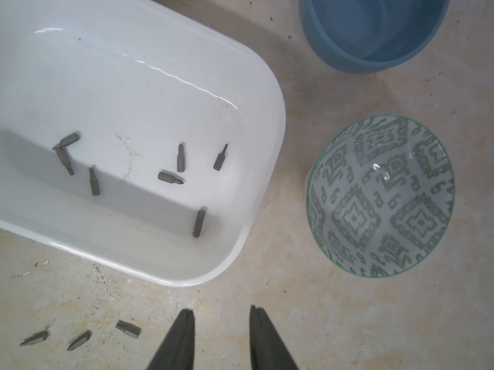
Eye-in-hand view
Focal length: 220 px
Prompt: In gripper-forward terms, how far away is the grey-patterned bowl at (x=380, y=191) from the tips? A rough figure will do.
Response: around 124 millimeters

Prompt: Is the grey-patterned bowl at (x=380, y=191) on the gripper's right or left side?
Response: right

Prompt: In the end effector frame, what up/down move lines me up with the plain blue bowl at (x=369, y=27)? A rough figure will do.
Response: up: 123 millimeters

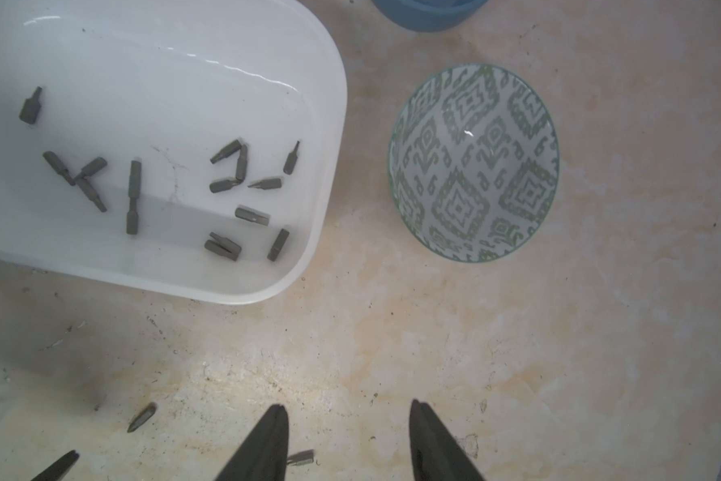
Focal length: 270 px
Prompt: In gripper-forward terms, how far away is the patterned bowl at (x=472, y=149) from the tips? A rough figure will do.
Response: around 168 millimeters

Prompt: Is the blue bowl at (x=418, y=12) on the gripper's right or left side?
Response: right

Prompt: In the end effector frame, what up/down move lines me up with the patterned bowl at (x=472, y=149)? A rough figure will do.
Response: up: 57 millimeters

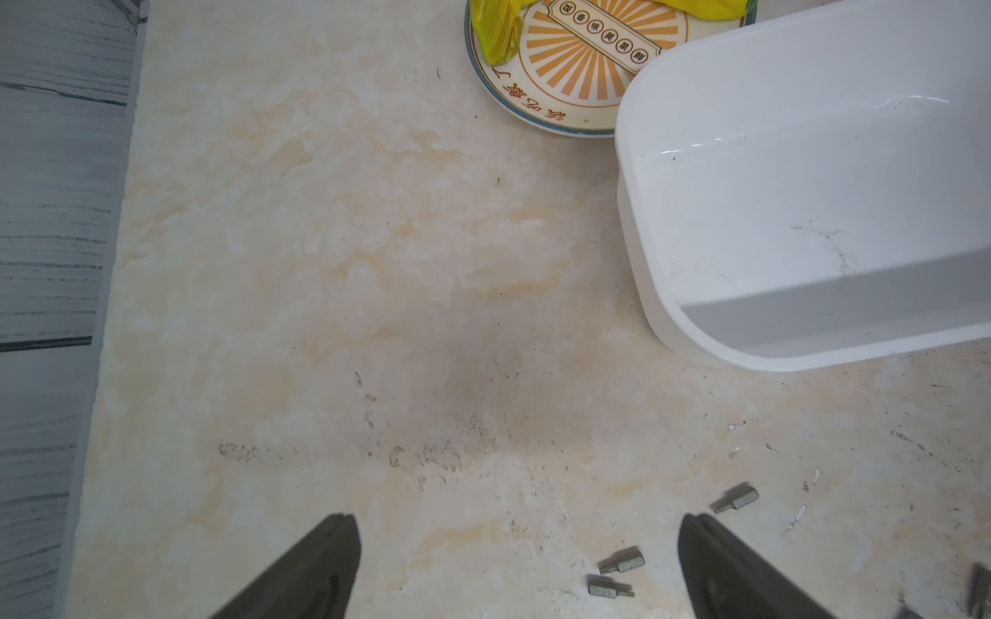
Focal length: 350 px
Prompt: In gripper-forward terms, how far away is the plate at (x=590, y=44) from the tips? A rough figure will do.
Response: around 255 millimeters

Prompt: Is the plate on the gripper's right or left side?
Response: right

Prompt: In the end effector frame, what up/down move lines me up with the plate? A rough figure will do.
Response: up: 144 millimeters

